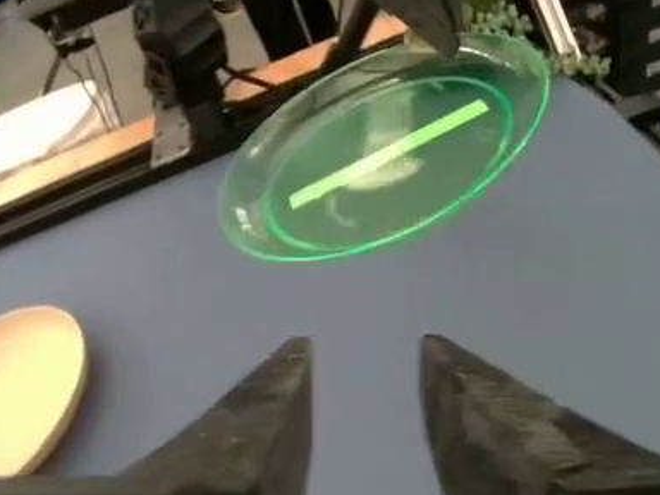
which direction should the robot hand go, and how much, to face the green plate at (384, 148) straight on
(in m) Just the number. Use signs: + is right and up. Answer: [0.018, 0.016]
What's the approach-axis offset to the green plate at (384, 148) from the fingertips? (in m) Just the number. Answer: 0.183
